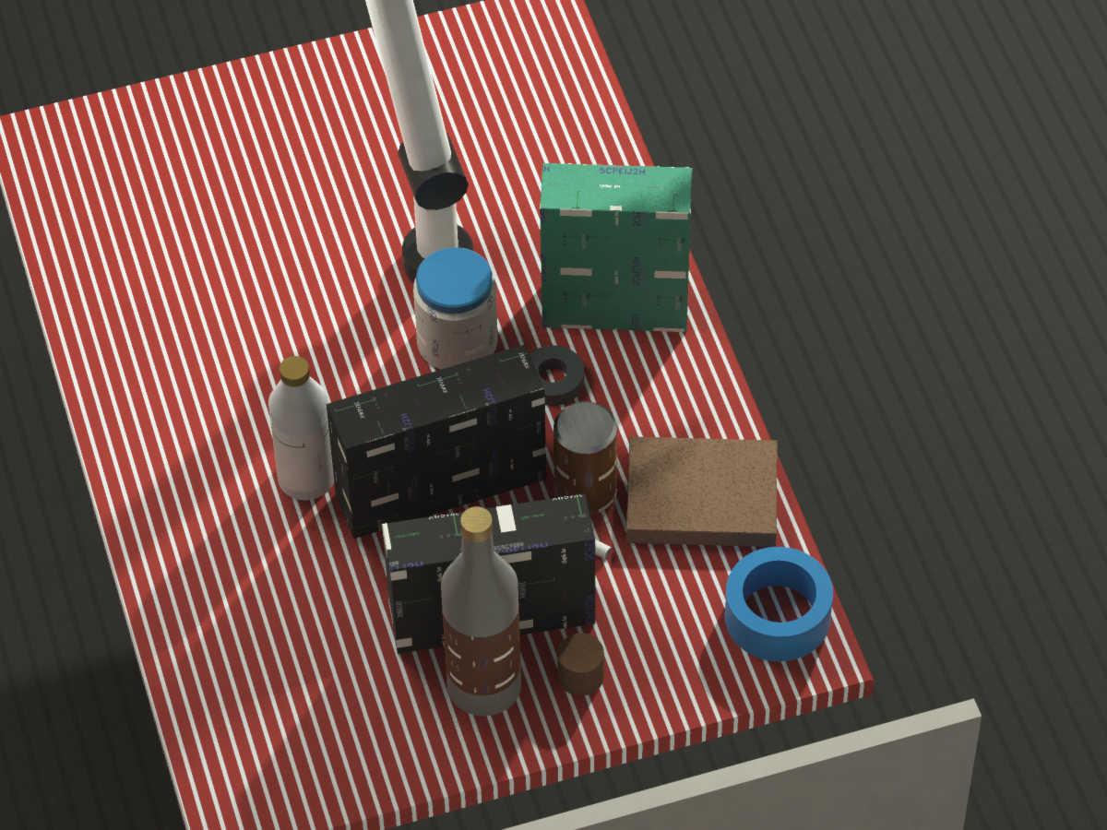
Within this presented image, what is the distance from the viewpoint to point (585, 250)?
12.790ft

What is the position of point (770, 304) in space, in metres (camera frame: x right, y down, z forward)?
(0.295, -0.150, 4.967)

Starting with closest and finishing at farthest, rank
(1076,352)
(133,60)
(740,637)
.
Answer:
(740,637) → (1076,352) → (133,60)

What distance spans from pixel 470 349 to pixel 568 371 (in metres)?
0.109

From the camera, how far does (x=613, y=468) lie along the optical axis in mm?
3824

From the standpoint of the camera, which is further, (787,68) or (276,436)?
(787,68)

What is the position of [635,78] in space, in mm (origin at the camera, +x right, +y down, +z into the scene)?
(116, -479, 5206)

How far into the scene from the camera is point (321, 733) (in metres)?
3.714

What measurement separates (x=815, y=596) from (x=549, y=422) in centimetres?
36.8

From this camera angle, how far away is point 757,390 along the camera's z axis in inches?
192.26

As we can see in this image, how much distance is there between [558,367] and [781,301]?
3.429 ft

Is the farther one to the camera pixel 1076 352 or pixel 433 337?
pixel 1076 352

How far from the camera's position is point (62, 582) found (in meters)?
4.716

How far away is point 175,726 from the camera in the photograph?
3721mm

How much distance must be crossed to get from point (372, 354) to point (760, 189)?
4.003 feet

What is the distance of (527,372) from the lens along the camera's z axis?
3774mm

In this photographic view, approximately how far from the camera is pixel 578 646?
3719 millimetres
